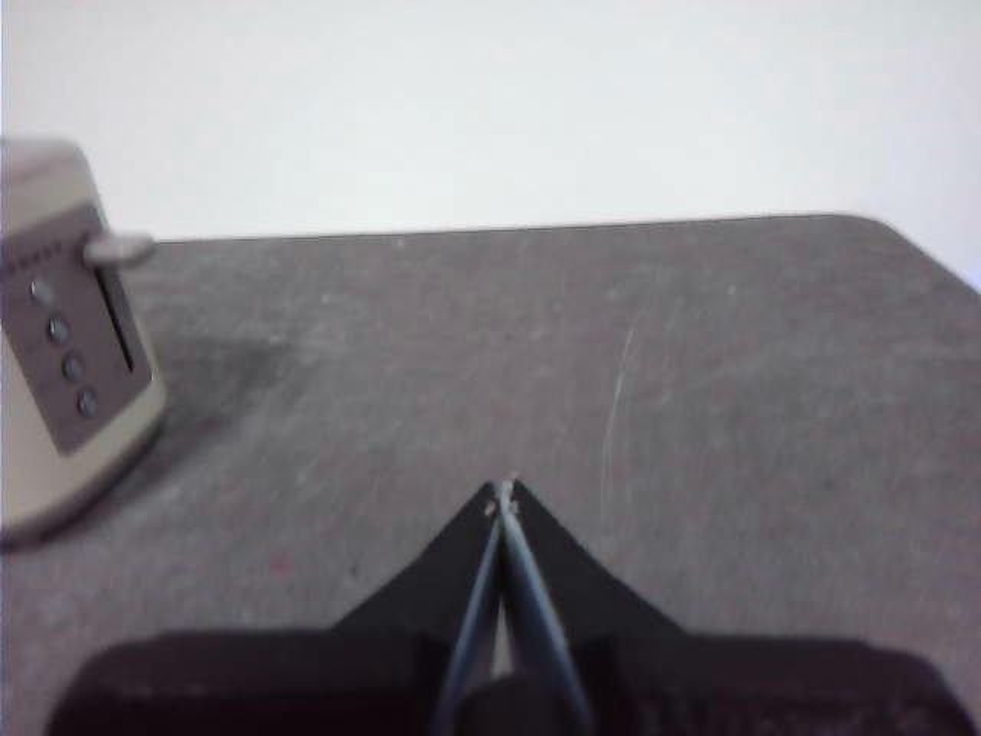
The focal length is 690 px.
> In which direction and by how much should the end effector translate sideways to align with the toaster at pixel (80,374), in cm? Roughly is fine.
21 left
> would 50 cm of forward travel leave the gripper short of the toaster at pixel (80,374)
no
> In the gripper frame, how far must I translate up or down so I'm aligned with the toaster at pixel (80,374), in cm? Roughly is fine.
6 down
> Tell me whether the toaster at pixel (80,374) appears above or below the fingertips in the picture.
above
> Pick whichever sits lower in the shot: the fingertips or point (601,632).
point (601,632)
